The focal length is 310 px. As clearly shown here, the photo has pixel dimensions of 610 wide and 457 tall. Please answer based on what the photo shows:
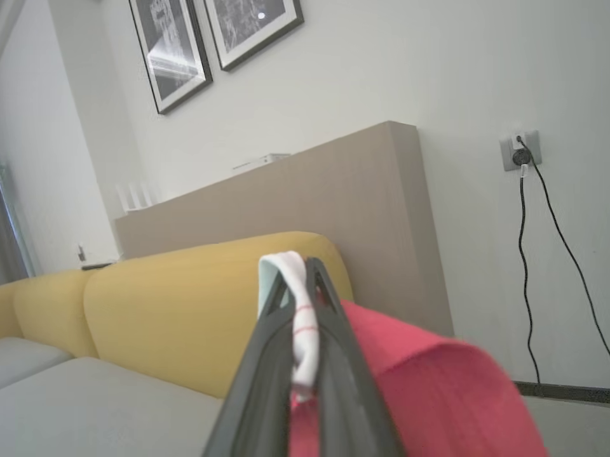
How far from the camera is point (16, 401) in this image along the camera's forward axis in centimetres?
85.7

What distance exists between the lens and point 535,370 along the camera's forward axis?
0.91m

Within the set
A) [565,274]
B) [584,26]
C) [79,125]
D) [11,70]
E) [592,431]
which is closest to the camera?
[592,431]

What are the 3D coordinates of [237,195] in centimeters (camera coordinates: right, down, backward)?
(-23.0, -11.3, -106.4)

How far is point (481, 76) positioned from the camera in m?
0.87

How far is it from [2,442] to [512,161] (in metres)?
1.47

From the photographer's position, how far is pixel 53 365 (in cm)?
122.9

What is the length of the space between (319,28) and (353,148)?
0.56m

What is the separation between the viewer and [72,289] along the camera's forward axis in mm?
1327

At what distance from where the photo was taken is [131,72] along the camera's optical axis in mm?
1648

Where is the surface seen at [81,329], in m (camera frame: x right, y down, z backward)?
(-0.972, 0.440, -1.292)

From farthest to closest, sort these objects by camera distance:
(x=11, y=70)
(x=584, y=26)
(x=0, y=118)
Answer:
(x=0, y=118) → (x=11, y=70) → (x=584, y=26)

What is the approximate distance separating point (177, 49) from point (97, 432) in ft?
4.75

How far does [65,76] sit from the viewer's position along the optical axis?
5.037ft

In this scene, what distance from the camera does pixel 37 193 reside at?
81.22 inches

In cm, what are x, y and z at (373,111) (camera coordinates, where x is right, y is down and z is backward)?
(22.5, -38.4, -103.6)

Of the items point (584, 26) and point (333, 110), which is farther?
point (333, 110)

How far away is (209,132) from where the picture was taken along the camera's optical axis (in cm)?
143.9

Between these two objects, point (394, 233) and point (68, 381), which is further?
point (68, 381)

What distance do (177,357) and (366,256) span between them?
62.0 centimetres

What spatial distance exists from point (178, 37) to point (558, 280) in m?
1.67

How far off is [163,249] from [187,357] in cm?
67.7

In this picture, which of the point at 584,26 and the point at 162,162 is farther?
the point at 162,162
